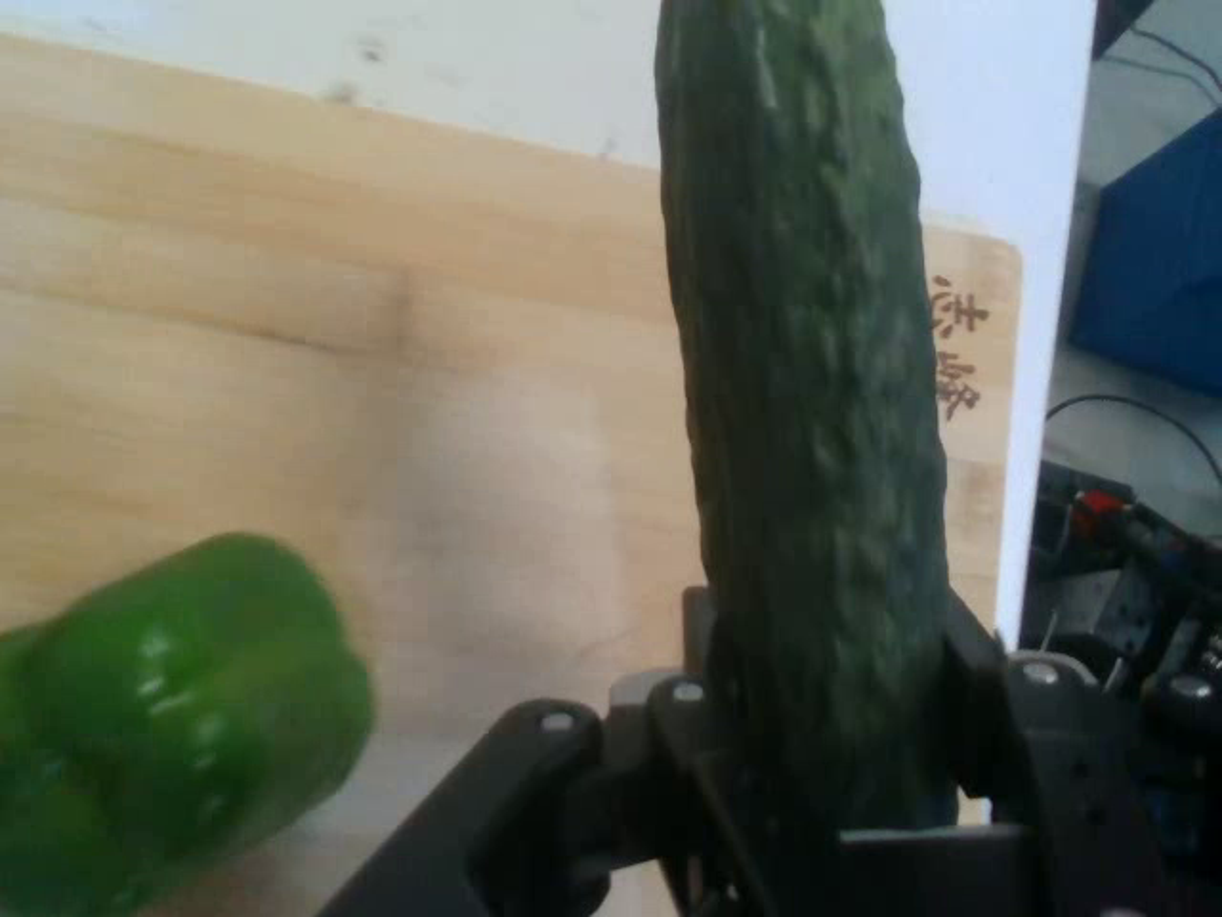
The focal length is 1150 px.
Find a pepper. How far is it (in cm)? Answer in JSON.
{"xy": [165, 736], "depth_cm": 21.3}
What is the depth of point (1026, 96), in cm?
37.4
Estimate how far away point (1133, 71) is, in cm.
140.6
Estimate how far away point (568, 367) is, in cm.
32.4
